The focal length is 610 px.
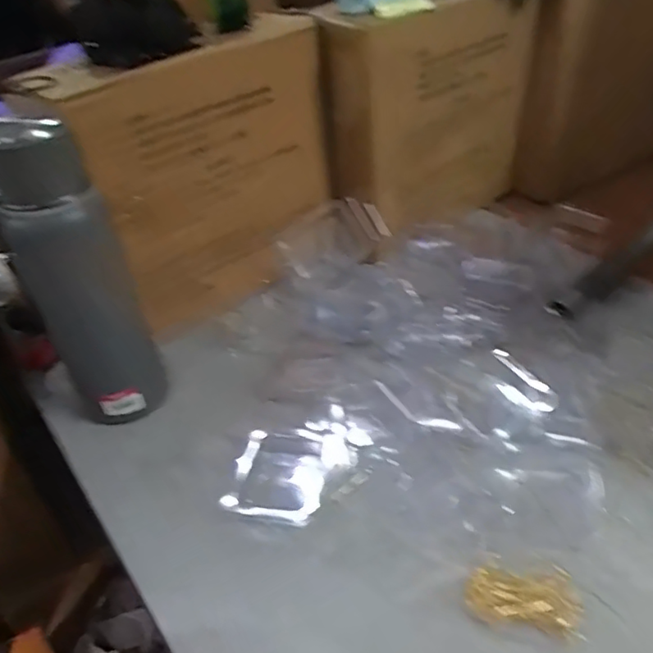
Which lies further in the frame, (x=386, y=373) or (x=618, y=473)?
(x=386, y=373)

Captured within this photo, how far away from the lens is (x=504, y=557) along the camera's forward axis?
0.436 meters

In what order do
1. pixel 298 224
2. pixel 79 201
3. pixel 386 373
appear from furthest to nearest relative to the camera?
1. pixel 298 224
2. pixel 386 373
3. pixel 79 201

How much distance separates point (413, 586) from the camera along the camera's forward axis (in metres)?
0.423

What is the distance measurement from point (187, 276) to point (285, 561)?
347mm

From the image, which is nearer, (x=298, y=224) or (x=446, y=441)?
(x=446, y=441)

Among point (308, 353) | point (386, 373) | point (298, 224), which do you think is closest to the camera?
point (386, 373)

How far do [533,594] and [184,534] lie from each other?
26.1cm

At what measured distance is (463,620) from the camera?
1.321 ft

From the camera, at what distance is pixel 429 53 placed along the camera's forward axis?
2.099 ft

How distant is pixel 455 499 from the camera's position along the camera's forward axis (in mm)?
476

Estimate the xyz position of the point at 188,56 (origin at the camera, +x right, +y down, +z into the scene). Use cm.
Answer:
(-12.8, -25.1, 56.1)

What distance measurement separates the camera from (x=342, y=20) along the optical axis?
635 mm

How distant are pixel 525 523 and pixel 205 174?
442 millimetres

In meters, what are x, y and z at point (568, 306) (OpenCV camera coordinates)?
(0.254, -0.021, 0.634)

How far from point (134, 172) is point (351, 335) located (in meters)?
0.268

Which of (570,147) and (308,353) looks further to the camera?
(570,147)

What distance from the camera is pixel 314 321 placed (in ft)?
2.177

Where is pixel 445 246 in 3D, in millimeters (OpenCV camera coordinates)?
(127, -86, 648)

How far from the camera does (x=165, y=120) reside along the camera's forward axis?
561mm

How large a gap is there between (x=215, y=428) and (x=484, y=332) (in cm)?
27.6

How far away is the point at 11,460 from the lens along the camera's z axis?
0.700m

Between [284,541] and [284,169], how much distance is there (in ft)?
1.283
